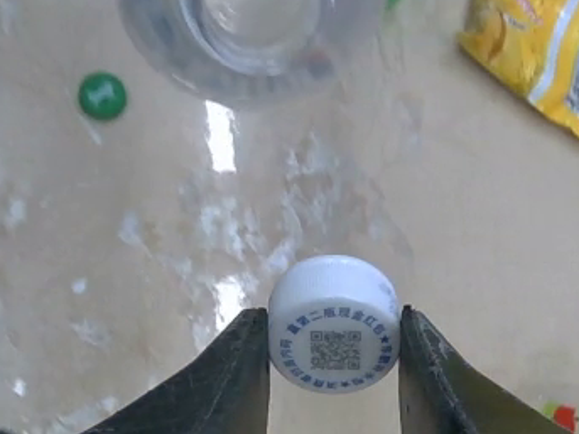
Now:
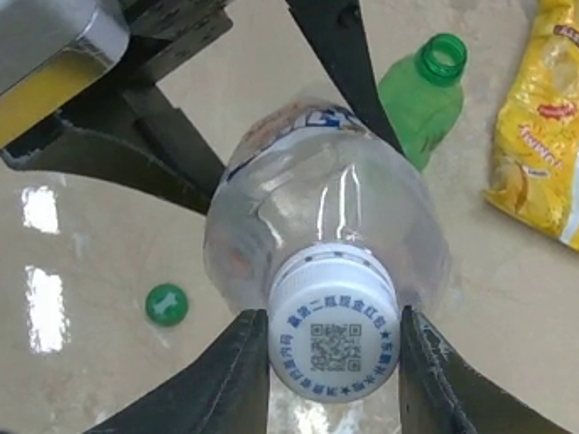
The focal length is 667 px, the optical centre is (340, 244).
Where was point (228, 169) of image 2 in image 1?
moved
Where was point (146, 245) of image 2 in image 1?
[84, 28]
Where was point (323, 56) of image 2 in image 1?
moved
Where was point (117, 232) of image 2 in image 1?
[52, 7]
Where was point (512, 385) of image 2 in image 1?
[455, 238]
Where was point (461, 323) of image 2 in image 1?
[414, 168]
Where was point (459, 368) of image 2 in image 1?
on the gripper
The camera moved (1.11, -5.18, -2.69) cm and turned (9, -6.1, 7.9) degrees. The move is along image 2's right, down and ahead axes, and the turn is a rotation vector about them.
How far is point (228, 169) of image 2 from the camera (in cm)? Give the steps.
In image 1: it moved, so can't triangulate
Depth by eye ≈ 19.1 cm
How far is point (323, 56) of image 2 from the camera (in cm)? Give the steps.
In image 1: it moved, so can't triangulate
Depth by eye ≈ 20.5 cm
